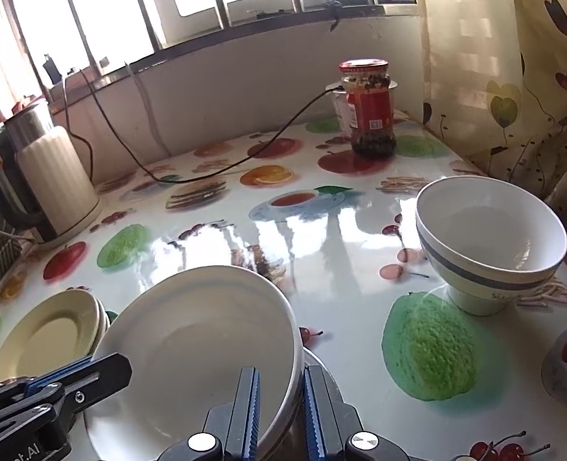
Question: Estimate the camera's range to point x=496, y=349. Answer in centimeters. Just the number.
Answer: 18.8

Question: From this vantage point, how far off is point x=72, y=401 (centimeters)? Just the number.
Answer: 10.3

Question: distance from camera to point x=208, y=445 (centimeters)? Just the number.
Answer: 6.7

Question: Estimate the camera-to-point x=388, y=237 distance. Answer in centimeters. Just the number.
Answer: 30.9

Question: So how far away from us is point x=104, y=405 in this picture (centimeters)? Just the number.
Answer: 12.7

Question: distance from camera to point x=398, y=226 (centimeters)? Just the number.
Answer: 32.0

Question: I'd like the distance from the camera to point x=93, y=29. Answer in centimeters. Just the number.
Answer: 52.5

